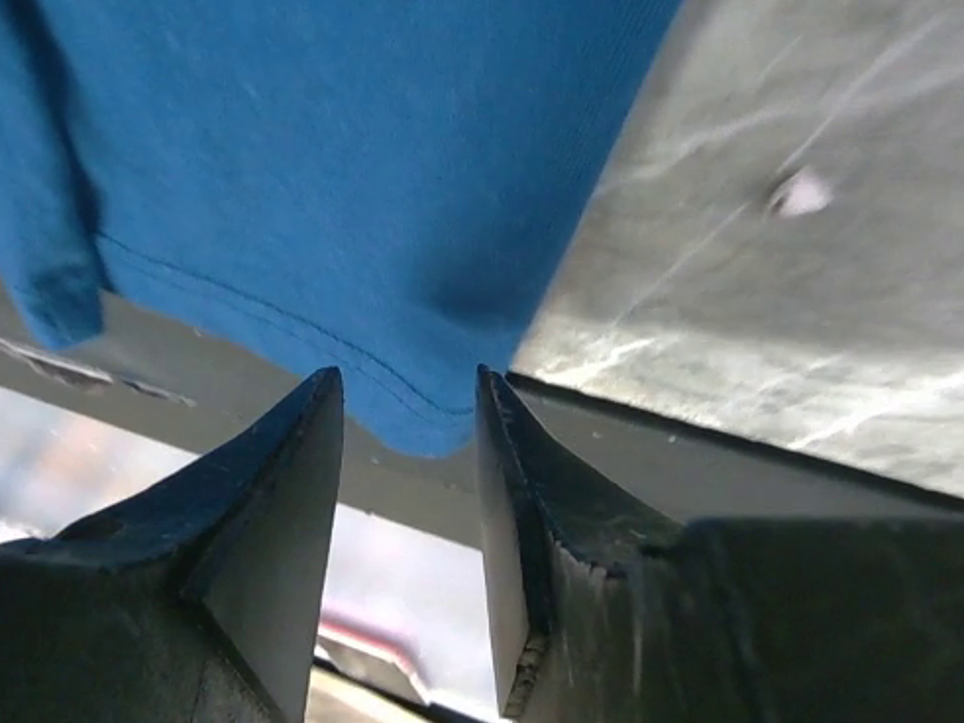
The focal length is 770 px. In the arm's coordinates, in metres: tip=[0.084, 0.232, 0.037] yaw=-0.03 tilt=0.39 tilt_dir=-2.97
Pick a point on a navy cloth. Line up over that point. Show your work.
Navy cloth: pixel (281, 83)
Going straight down, the gripper lands at: (441, 313)
Gap right in the picture ≈ -0.030 m
Gap up in the picture ≈ 0.046 m
Picture right, in the arm's axes = (cos(yaw), sin(yaw)) = (cos(-0.03), sin(-0.03)) = (1.000, -0.030)
Picture up, in the arm's axes = (-sin(yaw), cos(yaw)) = (0.030, 1.000)
Move = gap right · picture right + gap up · picture up = -0.030 · (1.000, -0.030) + 0.046 · (0.030, 1.000) = (-0.029, 0.047) m
New position = tip + move = (0.084, 0.232) + (-0.029, 0.047) = (0.055, 0.279) m
Distance to move = √((-0.029)² + 0.047²) = 0.055 m
Lined up before moving (within 0.02 m)? 0.055 ≥ 0.02, so no
